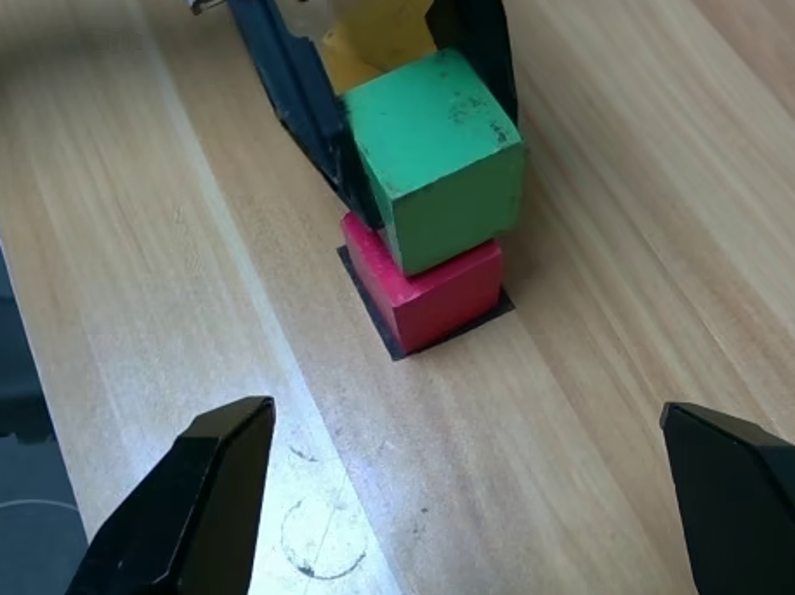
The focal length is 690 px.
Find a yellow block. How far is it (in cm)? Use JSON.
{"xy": [379, 35], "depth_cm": 25.6}
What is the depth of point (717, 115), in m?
0.275
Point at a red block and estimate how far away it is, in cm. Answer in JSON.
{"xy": [438, 302], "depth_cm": 22.8}
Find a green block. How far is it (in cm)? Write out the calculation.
Position in the image: (441, 148)
Edges: (404, 66), (476, 244)
Span in the image = sqrt((476 - 404)**2 + (244 - 66)**2) = 192 px
Real span ~ 5.5 cm
Depth = focal length * real span / span in the image = 690 * 5.5 / 192 = 19.8 cm
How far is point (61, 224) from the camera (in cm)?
28.6
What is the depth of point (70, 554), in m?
0.938
